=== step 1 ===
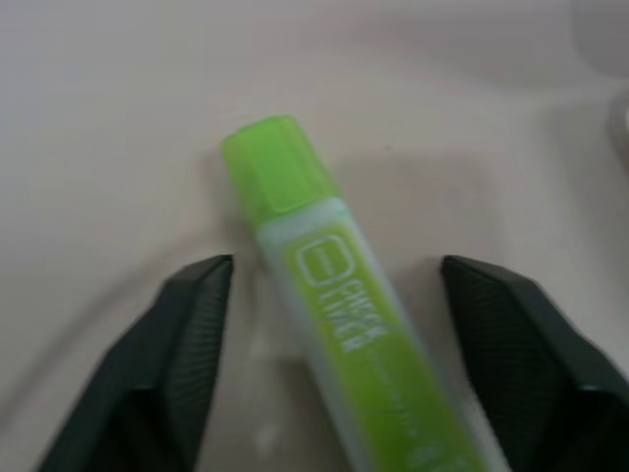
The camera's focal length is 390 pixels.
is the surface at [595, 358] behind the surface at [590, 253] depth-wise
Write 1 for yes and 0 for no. 0
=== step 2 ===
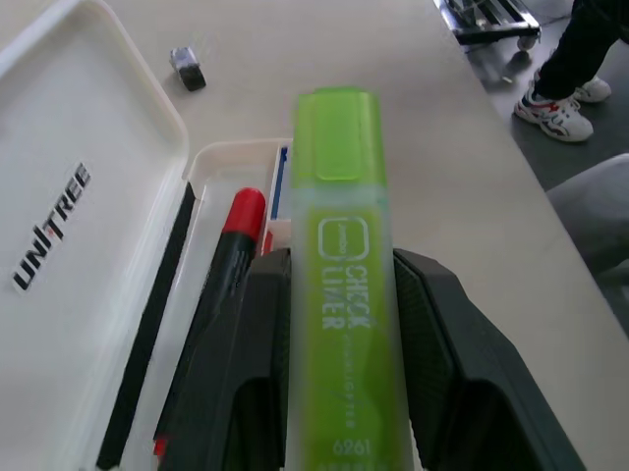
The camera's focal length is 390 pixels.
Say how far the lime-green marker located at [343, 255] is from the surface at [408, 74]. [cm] 23.5 cm
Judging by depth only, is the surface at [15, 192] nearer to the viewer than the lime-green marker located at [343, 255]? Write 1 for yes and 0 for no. 0
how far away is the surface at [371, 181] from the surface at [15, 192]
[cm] 10.7 cm
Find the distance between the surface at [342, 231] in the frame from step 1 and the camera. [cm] 8.8 cm
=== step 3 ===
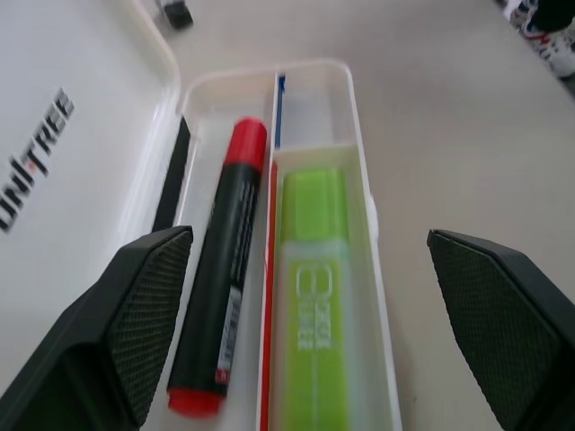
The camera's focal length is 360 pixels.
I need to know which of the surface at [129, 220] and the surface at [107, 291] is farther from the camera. the surface at [129, 220]
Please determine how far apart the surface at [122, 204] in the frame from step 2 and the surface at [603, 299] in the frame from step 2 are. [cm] 20.8 cm
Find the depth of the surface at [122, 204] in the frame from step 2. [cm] 16.5 cm
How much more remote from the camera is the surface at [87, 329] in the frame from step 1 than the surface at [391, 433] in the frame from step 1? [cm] 2.4 cm
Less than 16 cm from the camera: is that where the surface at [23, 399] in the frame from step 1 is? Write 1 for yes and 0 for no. 1
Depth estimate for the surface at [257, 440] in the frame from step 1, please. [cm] 8.7 cm
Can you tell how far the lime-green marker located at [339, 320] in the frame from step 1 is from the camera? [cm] 8.0 cm
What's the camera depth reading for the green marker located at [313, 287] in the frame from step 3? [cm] 12.0 cm
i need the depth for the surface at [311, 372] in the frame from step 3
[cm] 10.5 cm
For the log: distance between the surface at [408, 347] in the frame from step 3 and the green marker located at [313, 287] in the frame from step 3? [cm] 3.5 cm
